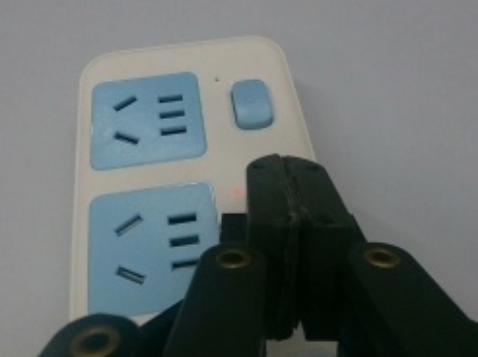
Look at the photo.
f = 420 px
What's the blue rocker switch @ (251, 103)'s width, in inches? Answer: 0.5in.
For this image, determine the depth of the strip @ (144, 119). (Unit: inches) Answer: 5.2in.
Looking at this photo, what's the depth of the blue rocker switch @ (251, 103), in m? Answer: 0.132m.
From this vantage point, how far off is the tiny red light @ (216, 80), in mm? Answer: 141mm.
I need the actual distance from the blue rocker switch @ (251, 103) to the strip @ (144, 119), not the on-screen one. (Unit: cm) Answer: 3.4cm.
